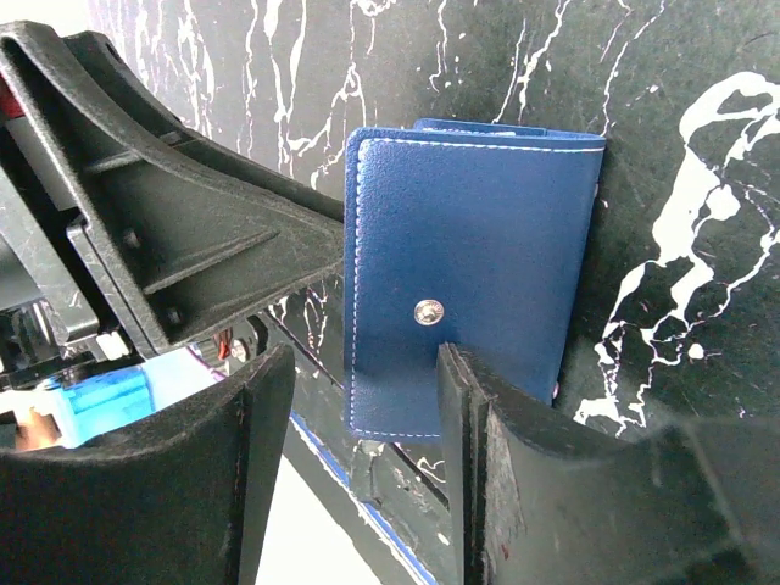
> How far in front of the tool tip does the card holder @ (x=467, y=219) sit along the gripper's pointing direction, ignoring sideways offset? Use m. Reply in plain English.
Approximately 0.021 m.
> Side of the card holder @ (x=467, y=219) with respect to the end effector: left or right? Reply in plain English.
The answer is right.
